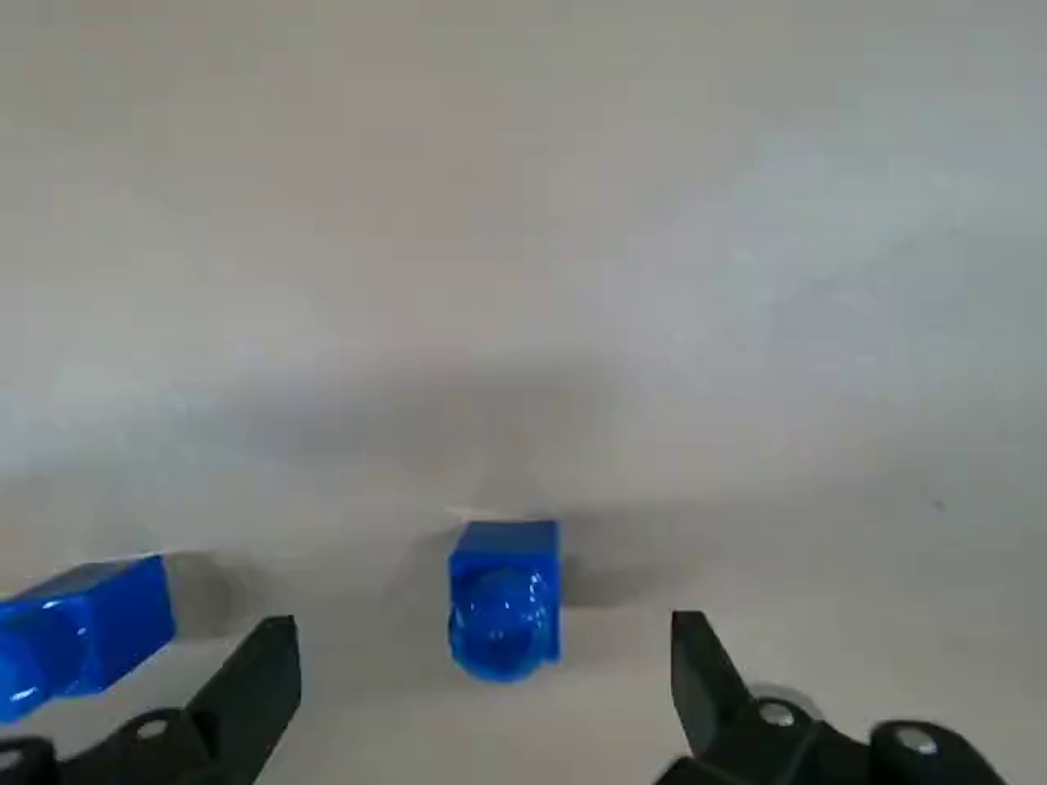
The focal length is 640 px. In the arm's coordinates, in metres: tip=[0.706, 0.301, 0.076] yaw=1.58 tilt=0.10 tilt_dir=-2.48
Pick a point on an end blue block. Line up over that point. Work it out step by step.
End blue block: pixel (504, 594)
Going straight down, the gripper lands at: (500, 587)
Error right in the picture ≈ 0.002 m
Error up in the picture ≈ -0.002 m
Picture right, in the arm's axes = (cos(yaw), sin(yaw)) = (cos(1.58), sin(1.58)) = (-0.009, 1.000)
Picture up, in the arm's axes = (-sin(yaw), cos(yaw)) = (-1.000, -0.009)
Move = error right · picture right + error up · picture up = 0.002 · (-0.009, 1.000) + (-0.002) · (-1.000, -0.009) = (0.002, 0.002) m
Target = tip + move = (0.706, 0.301) + (0.002, 0.002) = (0.708, 0.303) m
Distance to move = √(0.002² + 0.002²) = 0.003 m
Lined up before the move (within 0.02 m)? 0.003 < 0.02, so yes
